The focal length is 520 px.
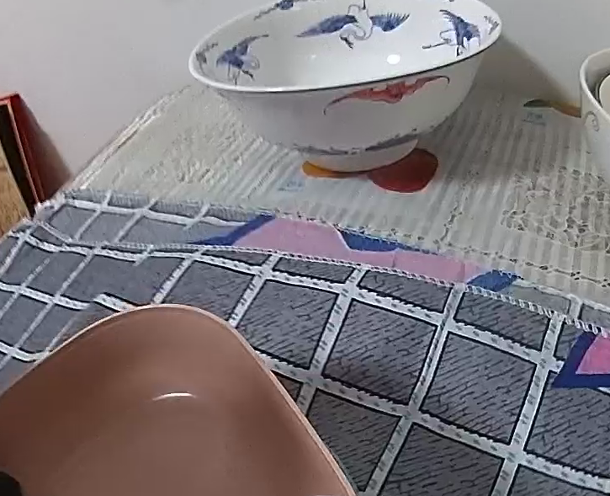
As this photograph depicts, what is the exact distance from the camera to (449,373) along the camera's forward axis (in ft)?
0.617

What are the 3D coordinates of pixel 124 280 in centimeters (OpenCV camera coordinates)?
(-9.2, 1.3, 25.5)

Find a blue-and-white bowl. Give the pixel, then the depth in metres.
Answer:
(347,70), 0.366 metres

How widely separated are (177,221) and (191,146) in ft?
0.312

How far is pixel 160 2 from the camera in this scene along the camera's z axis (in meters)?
0.442

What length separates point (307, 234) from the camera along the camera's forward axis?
0.854 feet

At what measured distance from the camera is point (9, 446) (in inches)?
5.96

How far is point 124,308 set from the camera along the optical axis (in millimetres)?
238

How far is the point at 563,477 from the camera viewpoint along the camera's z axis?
153mm

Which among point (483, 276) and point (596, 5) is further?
point (596, 5)

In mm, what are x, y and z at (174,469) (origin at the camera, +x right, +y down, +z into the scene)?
(-41, 65, 143)

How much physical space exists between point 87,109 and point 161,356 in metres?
0.512

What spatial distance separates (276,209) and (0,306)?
183mm

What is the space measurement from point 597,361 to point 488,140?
0.182 m

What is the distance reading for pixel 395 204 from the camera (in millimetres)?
281

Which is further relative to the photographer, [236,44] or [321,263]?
[236,44]

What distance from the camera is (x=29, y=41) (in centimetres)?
53.3

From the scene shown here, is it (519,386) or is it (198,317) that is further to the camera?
(519,386)

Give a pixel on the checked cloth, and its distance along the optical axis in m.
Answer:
(556,482), 0.153 m
